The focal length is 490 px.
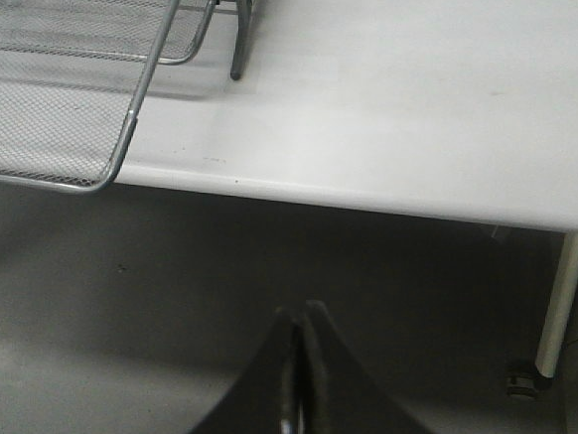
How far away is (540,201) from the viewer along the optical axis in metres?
0.398

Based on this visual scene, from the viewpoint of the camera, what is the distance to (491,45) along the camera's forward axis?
18.66 inches

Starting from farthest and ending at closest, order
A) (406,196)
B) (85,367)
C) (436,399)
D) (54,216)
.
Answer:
(54,216) → (85,367) → (436,399) → (406,196)

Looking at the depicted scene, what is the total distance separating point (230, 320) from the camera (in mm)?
1104

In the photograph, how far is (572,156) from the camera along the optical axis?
41.5 cm

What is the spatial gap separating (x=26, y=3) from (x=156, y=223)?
73.6 cm

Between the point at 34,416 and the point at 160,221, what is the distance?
490mm

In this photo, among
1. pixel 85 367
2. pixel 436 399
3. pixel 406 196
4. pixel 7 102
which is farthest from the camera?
pixel 85 367

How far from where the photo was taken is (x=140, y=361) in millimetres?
1082

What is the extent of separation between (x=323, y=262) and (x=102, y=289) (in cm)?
52.1

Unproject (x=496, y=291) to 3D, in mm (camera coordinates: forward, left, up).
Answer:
(1077, -454, -163)

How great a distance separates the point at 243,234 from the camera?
1.185 meters

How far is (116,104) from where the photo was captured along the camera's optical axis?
0.462 meters

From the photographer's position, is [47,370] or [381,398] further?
[47,370]

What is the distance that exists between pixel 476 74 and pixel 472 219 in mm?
149

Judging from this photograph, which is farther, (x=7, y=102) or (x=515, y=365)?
(x=515, y=365)

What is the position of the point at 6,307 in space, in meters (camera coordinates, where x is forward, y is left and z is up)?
(1.158, 0.656, -0.210)

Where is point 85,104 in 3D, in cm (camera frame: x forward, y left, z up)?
(46.3, 19.1, 10.5)

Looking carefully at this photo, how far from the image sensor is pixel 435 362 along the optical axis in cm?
102.1

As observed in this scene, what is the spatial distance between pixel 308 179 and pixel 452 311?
2.519ft

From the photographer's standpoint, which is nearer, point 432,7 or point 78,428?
point 432,7

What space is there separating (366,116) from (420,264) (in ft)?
2.423

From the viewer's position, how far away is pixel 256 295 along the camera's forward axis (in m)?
1.123
